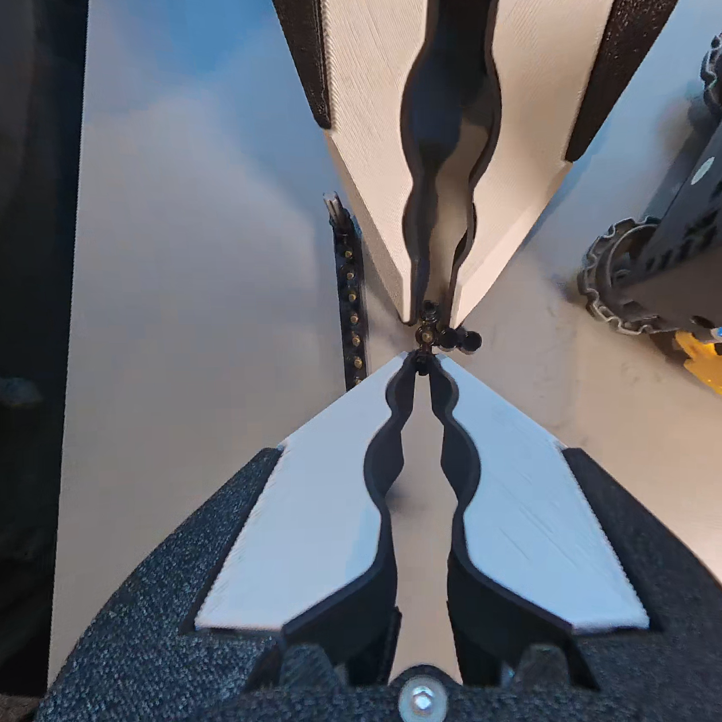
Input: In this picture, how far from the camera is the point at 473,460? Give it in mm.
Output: 91
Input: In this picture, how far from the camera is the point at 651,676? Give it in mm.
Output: 49
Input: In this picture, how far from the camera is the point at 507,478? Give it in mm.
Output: 83
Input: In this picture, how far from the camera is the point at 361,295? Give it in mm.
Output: 174
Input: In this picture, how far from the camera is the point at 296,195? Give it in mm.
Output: 184
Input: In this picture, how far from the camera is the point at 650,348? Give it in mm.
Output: 157
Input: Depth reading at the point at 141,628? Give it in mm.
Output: 65
